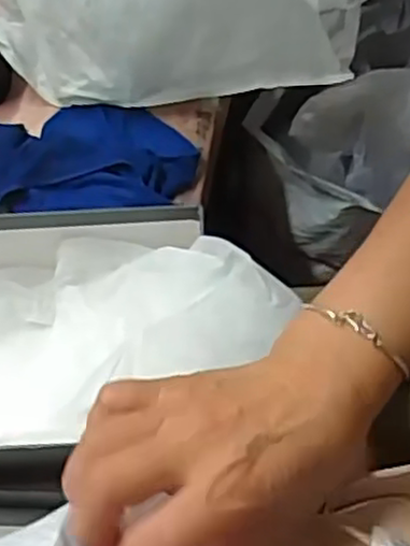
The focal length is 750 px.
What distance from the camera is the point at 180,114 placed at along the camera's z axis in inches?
24.84

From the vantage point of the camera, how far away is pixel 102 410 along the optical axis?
0.331m

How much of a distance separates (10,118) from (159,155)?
0.479 ft

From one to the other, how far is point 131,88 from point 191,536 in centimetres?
40.8

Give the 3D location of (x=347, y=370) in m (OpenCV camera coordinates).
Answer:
(0.061, 0.041, 0.339)

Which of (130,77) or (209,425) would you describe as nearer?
(209,425)

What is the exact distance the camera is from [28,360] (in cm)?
51.5

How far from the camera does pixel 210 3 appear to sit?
527mm

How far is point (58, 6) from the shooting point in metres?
0.614

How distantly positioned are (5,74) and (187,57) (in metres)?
0.170

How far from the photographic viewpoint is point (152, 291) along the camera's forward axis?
48.7 cm

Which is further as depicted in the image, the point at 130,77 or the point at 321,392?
the point at 130,77

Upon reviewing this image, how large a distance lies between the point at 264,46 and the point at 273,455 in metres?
0.345

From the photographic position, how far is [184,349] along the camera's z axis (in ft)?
1.390

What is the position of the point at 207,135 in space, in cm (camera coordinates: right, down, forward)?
(0.1, -11.8, 63.4)

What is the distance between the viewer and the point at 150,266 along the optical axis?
49.7 cm

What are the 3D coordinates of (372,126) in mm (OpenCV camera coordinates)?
(162, -144, 732)

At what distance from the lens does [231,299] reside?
17.09 inches

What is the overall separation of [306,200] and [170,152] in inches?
6.93

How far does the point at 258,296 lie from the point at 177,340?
0.172ft
